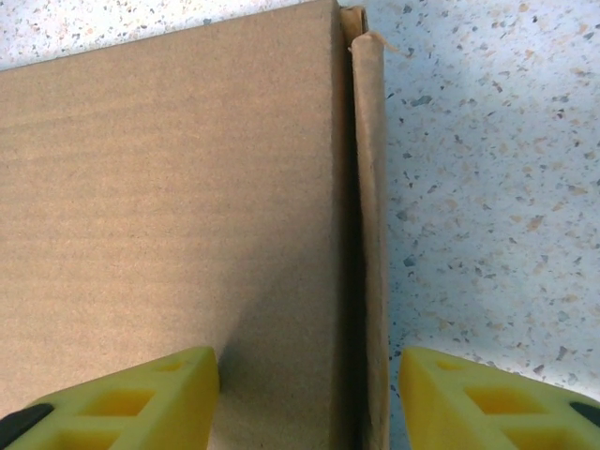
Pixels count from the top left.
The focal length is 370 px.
pixel [148, 295] camera distance ... 4.4 in.
pixel [580, 85] observed depth ... 4.8 in.
distance from camera to pixel [488, 46] ... 5.2 in.
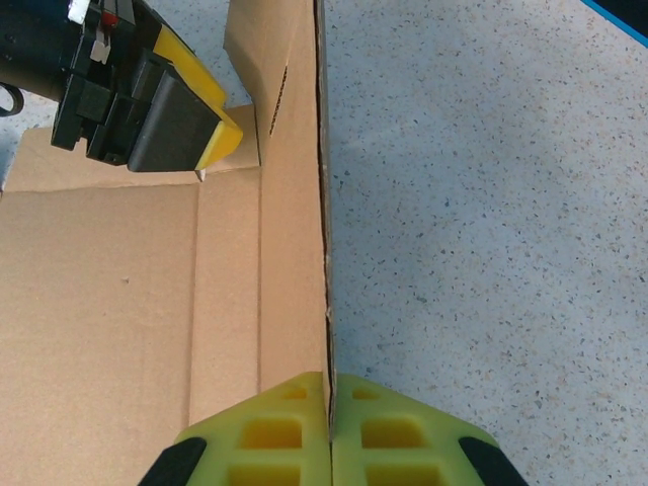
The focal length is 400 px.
pixel [95, 124] camera distance ... 8.1 in.
pixel [2, 273] observed depth ... 11.1 in.
distance from camera to pixel [26, 221] ... 11.4 in.
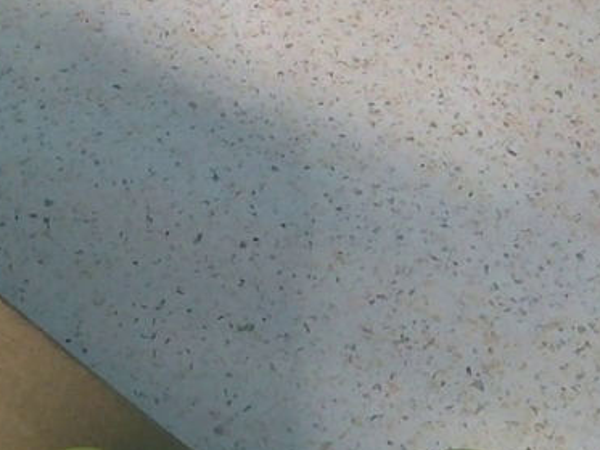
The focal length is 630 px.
pixel [497, 139] camera distance ... 12.6 in.
pixel [505, 434] observed depth ... 10.3 in.
distance from camera to pixel [319, 248] ... 11.3 in.
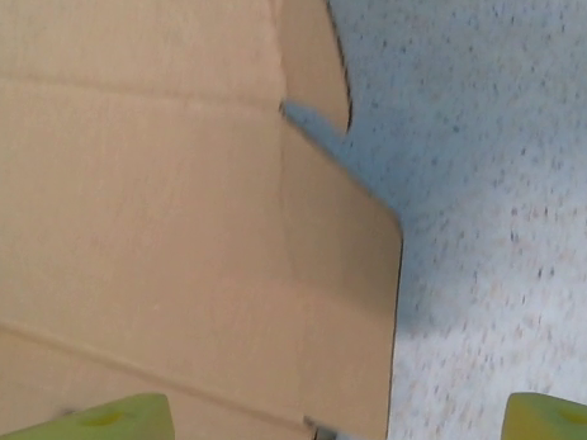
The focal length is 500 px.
pixel [375, 322] camera distance ... 7.0 in.
pixel [174, 67] observed depth ... 6.6 in.
distance from camera to pixel [303, 83] ... 5.8 in.
